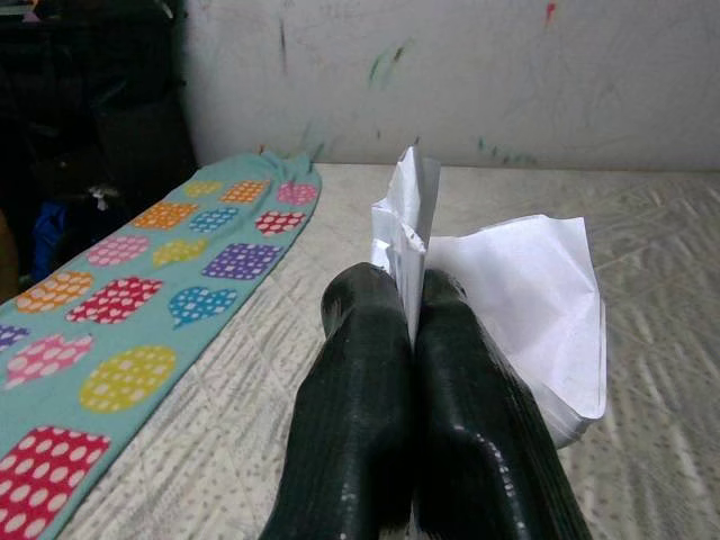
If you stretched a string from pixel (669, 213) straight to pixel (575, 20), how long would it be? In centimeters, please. 53.8 cm
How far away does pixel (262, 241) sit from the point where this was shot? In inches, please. 41.3 in
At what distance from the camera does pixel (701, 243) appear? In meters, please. 0.908 m
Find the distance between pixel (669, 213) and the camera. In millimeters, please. 1019 mm
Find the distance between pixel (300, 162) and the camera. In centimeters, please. 143.6 cm
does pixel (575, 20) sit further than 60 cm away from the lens Yes
